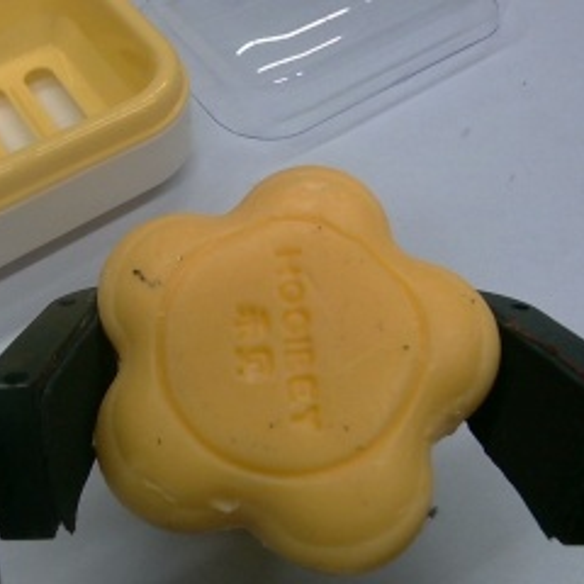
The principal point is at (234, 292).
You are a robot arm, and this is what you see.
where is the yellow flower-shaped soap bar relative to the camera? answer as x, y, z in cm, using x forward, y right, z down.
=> (6.4, 0.9, 0.6)
